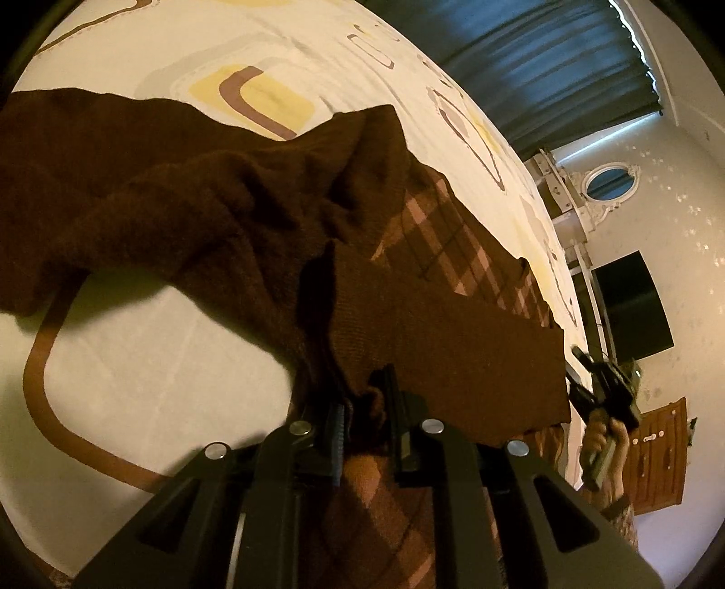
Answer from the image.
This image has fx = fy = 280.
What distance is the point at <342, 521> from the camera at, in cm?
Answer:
The depth is 8.3 centimeters.
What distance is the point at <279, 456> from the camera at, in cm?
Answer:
The depth is 6.3 centimeters.
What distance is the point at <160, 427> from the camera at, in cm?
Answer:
The depth is 6.4 centimeters.
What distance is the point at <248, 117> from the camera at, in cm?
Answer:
The depth is 12.7 centimeters.
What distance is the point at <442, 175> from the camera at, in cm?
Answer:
The depth is 24.8 centimeters.
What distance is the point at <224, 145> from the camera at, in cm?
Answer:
The depth is 10.4 centimeters.
